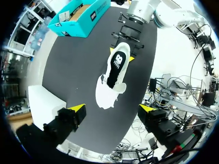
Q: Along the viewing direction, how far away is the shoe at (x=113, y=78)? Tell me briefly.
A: Approximately 0.320 m.
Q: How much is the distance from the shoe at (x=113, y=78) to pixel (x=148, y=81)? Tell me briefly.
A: 0.190 m or so.
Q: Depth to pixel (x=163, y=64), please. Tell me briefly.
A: Approximately 1.086 m.
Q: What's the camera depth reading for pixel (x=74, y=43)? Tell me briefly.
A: Approximately 0.362 m.
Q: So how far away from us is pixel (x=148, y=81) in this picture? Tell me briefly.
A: Its depth is about 0.346 m.
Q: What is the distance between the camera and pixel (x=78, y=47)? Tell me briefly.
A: The depth is 0.360 m.
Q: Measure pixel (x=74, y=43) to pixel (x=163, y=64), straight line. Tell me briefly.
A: About 1.417 m, straight-line.
